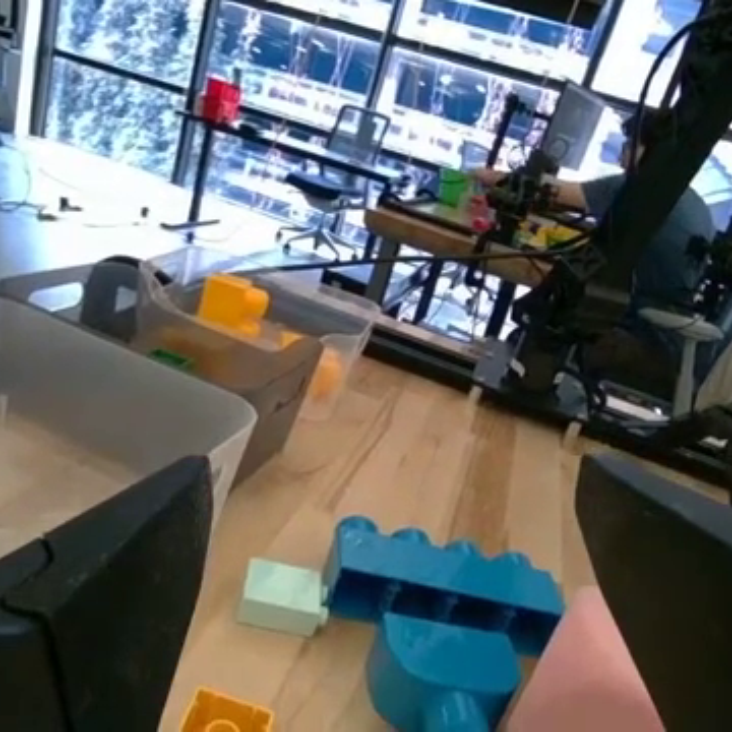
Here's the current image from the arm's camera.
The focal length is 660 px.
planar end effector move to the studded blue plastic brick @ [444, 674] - Right by 3 centimeters, down by 17 centimeters.
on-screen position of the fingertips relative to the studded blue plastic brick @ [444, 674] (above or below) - Above.
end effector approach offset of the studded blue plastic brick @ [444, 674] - 13 centimeters.
